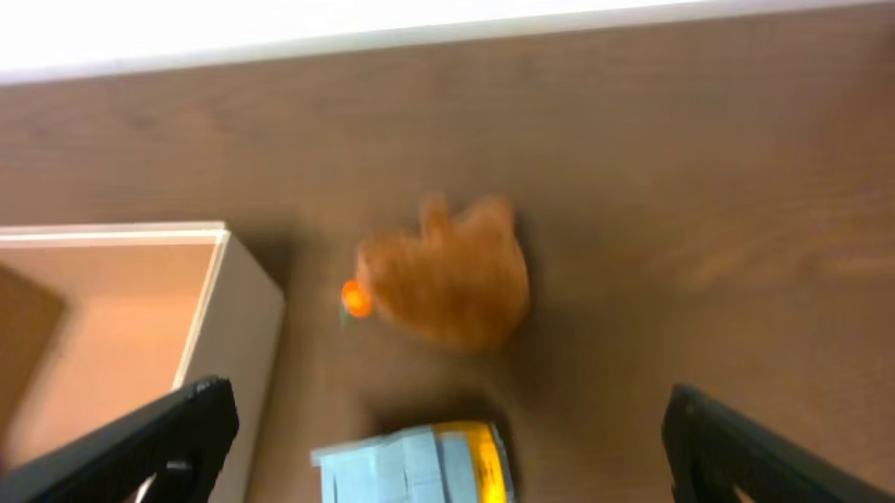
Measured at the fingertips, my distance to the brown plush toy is 184 millimetres.
